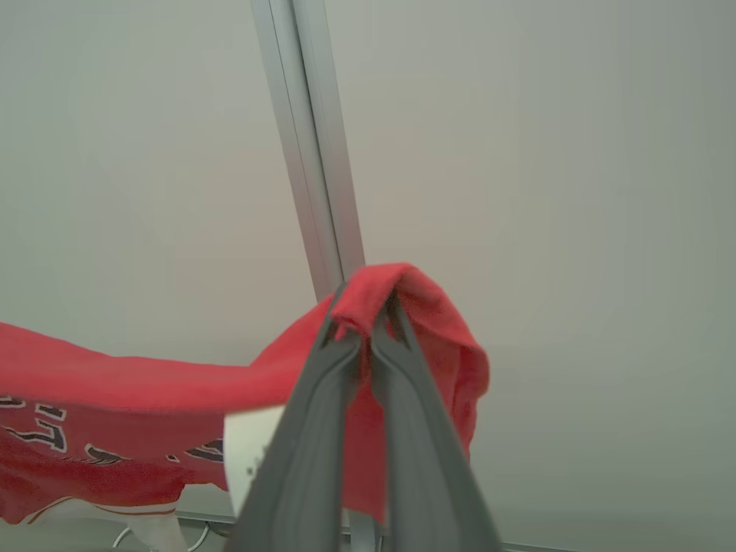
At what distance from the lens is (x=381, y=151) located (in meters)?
0.378

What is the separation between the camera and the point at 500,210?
381mm

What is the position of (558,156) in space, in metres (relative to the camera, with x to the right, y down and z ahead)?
(0.182, -0.115, 0.353)

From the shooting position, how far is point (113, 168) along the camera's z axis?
43.3 cm

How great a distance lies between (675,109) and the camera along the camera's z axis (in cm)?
32.4

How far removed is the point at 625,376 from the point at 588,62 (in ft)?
1.115

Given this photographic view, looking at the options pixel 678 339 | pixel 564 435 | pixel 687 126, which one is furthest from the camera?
pixel 564 435

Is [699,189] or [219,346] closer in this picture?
[699,189]

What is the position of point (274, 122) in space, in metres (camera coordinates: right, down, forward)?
(-0.097, -0.159, 0.386)

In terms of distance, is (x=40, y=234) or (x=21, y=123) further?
(x=40, y=234)

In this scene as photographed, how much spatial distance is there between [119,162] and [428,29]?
1.204 ft

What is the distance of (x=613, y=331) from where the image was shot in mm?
411

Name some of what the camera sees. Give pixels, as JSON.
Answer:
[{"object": "red garment", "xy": [111, 382]}]

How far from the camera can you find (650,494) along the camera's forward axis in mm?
490

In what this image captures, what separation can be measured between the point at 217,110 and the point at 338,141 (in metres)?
0.133

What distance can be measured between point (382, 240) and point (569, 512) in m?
0.479

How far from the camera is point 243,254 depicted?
447 millimetres

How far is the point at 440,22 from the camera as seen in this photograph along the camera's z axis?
32.9cm
